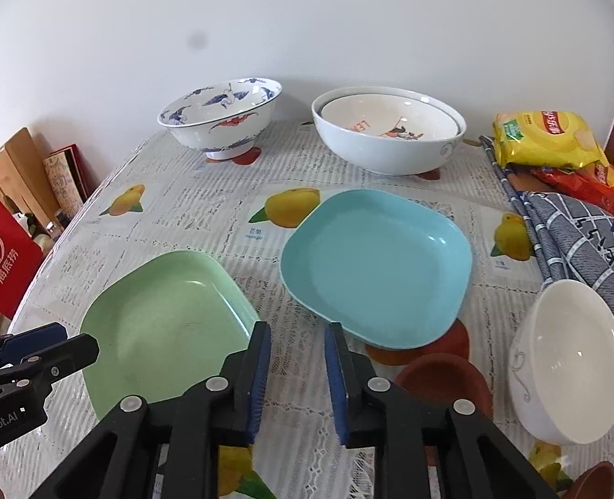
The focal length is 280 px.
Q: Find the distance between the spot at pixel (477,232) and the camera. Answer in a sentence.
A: The spot at pixel (477,232) sits 25.7 cm from the camera.
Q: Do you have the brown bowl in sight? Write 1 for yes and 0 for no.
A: 1
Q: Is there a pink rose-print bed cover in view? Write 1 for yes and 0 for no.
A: 0
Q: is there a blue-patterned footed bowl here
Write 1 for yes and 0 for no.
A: 1
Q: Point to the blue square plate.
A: (377,266)
